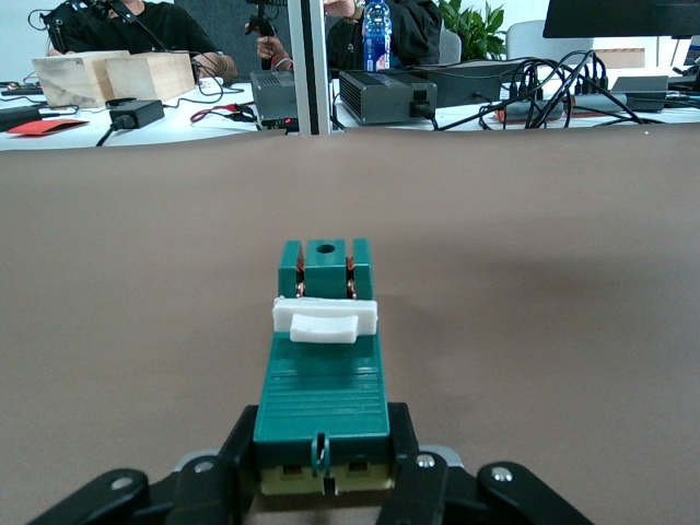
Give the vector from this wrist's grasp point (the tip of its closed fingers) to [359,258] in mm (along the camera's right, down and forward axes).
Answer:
(13, -66, 21)

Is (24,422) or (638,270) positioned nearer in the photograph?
(24,422)

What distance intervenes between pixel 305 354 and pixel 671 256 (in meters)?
0.250

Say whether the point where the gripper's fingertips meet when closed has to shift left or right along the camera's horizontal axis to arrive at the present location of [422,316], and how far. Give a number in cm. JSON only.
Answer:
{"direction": "right", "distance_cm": 4.7}

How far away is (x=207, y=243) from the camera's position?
0.307 metres

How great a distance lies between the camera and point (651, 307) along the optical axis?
0.728 feet

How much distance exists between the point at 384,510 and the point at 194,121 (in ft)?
2.373

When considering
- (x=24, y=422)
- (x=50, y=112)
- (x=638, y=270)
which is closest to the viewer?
(x=24, y=422)

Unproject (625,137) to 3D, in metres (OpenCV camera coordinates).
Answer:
(0.341, -0.163, 0.527)

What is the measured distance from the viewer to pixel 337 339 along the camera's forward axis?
143 millimetres

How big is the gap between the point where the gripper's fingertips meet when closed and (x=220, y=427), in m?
0.042

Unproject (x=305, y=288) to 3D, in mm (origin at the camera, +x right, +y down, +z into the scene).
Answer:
(-20, 9, 180)

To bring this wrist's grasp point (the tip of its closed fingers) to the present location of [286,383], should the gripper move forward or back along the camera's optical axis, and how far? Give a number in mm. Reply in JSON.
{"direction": "back", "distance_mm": 20}

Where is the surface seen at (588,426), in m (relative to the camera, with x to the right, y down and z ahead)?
(0.089, 0.060, 0.160)

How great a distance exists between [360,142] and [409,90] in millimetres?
167

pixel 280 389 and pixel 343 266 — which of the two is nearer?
pixel 280 389

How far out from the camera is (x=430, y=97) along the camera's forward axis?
63.0 cm

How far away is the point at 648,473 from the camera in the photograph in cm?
14.3

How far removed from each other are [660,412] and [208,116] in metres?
0.738

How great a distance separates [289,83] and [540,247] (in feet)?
1.730

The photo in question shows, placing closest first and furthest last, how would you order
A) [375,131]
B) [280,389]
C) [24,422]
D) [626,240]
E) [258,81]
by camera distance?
1. [280,389]
2. [24,422]
3. [626,240]
4. [375,131]
5. [258,81]

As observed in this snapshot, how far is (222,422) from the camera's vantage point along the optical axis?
0.168 meters

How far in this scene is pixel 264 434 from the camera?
0.128 metres

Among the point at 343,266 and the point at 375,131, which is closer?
the point at 343,266

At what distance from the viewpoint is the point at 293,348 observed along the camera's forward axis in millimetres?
159

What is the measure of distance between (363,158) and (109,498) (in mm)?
418

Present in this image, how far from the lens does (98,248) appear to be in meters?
0.305
